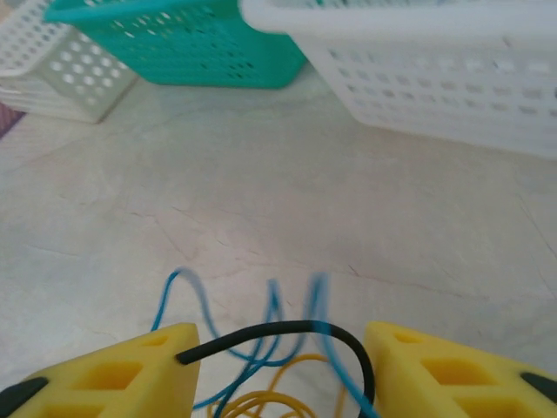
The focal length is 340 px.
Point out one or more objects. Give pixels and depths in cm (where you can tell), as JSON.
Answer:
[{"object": "yellow cable", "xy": [261, 402]}, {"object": "black cable", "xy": [287, 328]}, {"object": "teal basket", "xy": [174, 48], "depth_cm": 27.9}, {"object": "table", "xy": [261, 192], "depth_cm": 24.1}]

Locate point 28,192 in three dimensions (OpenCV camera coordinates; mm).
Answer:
(-265, -20, 364)

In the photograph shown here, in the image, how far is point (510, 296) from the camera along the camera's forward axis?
6.01 inches

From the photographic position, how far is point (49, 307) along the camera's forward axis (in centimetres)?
25.9

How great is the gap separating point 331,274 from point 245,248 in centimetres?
6.0

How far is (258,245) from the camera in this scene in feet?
0.716

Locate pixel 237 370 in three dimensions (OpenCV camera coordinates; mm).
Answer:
(-20, 85, 181)

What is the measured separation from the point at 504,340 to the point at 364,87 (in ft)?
0.448

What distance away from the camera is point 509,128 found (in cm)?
16.1

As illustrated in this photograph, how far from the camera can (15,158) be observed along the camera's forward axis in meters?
0.419

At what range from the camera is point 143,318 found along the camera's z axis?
8.71 inches

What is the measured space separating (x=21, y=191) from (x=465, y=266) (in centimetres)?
42.5

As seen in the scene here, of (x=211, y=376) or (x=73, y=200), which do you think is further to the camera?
(x=73, y=200)

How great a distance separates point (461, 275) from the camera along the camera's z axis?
165 mm

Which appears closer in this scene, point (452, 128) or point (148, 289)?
point (452, 128)

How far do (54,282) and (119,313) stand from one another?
8.3cm

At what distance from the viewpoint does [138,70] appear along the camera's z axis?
35.5 cm
